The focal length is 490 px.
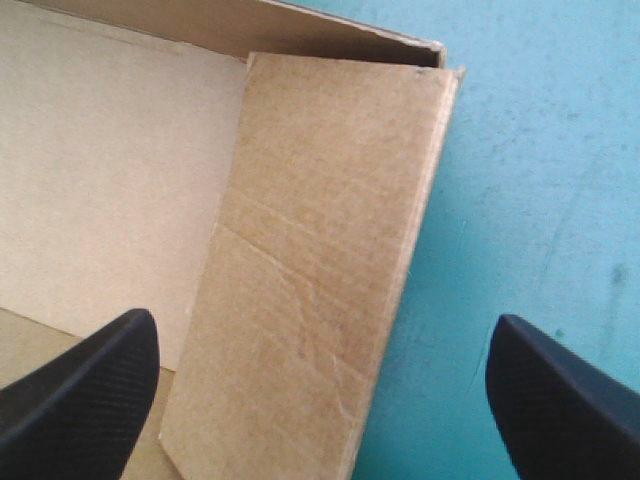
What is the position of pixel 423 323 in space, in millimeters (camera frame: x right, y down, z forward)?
(53, 54, 249)

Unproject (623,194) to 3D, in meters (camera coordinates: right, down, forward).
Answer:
(0.137, -0.010, 0.225)

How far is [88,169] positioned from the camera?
0.28 m

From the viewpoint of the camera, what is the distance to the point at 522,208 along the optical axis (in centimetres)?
23.5

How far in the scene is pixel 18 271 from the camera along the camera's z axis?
296mm

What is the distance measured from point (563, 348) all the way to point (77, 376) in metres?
0.09

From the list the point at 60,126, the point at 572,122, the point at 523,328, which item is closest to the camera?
the point at 523,328

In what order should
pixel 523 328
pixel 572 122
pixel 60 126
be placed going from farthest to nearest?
pixel 60 126 → pixel 572 122 → pixel 523 328

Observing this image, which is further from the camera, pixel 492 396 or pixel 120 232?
pixel 120 232

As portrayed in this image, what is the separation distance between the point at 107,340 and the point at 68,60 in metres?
0.23

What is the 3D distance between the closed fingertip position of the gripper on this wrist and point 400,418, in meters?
0.16

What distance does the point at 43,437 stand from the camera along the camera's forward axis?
0.07m

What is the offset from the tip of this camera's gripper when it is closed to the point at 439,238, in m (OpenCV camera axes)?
(0.058, -0.021, 0.122)

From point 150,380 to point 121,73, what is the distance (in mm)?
203

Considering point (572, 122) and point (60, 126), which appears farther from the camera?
point (60, 126)

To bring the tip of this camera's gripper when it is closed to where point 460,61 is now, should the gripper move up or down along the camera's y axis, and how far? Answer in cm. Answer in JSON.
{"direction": "up", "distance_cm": 10.5}

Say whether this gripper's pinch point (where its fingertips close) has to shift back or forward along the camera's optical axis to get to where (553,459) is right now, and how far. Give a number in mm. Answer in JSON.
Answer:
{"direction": "back", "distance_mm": 30}

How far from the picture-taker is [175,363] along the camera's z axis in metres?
0.28

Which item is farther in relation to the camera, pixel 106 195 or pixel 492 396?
pixel 106 195

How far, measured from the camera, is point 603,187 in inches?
8.92

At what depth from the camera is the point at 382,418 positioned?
25.8cm

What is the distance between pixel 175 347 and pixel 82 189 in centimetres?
10.4

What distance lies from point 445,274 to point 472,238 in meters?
0.02

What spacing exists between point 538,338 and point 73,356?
0.09m

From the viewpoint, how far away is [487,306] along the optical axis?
0.24 meters

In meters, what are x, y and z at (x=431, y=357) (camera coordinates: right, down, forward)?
(0.057, 0.071, 0.250)

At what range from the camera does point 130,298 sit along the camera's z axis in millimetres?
281
